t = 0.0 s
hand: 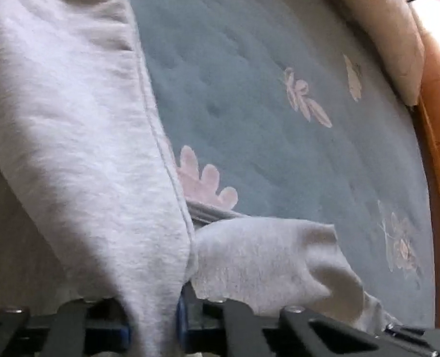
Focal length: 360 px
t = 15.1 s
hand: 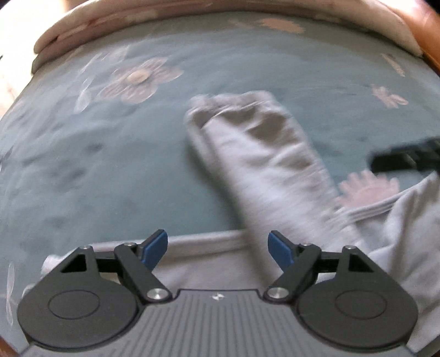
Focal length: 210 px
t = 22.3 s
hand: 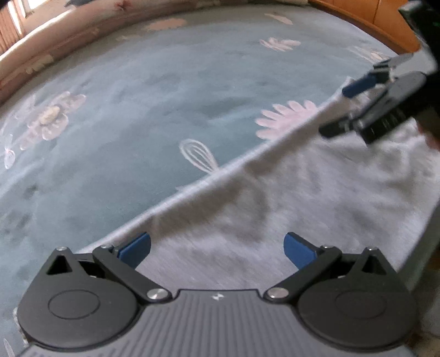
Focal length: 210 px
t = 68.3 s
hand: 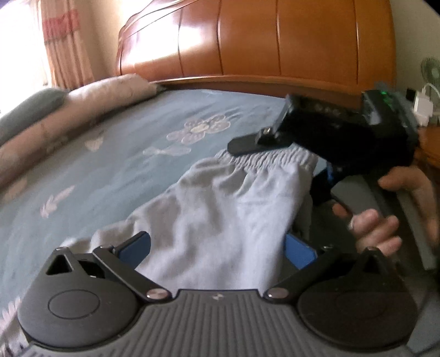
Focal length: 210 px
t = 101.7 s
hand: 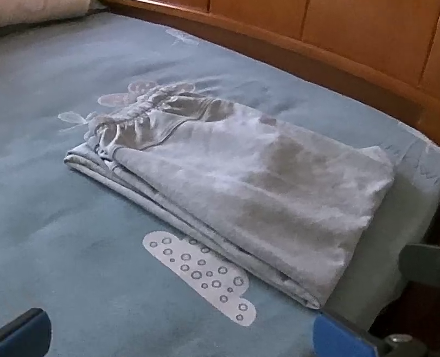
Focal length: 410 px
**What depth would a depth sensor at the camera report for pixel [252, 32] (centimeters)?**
78.6

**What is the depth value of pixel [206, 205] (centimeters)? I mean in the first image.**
27.4

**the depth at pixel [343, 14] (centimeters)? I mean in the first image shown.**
82.6

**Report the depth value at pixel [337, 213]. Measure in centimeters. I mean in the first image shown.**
45.2

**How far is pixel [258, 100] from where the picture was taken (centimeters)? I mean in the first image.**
38.9

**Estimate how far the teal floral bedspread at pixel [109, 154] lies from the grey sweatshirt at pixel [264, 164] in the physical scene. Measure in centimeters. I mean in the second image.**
20.8

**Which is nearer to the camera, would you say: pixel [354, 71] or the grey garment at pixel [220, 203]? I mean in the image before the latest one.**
grey garment at pixel [220, 203]

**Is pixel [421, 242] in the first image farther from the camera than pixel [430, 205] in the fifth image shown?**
Yes

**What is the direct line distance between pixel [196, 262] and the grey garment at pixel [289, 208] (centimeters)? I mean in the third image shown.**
9.9

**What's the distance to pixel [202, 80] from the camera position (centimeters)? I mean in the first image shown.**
32.6

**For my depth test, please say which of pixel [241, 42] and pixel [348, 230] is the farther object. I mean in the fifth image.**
pixel [241, 42]

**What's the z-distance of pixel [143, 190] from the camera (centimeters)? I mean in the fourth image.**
32.5

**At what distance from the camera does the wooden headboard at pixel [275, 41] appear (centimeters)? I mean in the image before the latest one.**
48.4

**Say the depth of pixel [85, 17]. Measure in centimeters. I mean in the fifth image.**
101.0

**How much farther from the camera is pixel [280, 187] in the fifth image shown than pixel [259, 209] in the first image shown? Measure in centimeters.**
7.0

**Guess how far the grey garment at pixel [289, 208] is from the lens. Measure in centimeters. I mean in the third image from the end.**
18.9

